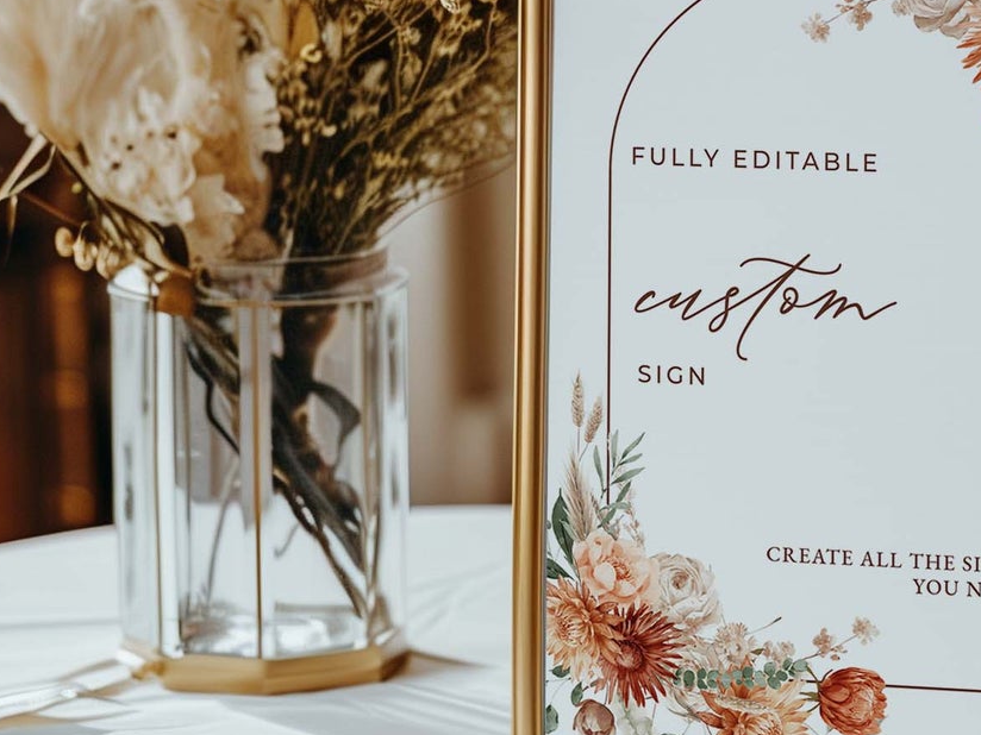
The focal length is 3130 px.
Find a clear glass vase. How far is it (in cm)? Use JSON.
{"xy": [262, 471], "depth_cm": 105.7}
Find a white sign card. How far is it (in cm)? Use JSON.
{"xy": [838, 324], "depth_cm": 97.7}
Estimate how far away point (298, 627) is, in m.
1.068
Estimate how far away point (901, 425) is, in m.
0.971
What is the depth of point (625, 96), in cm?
99.3
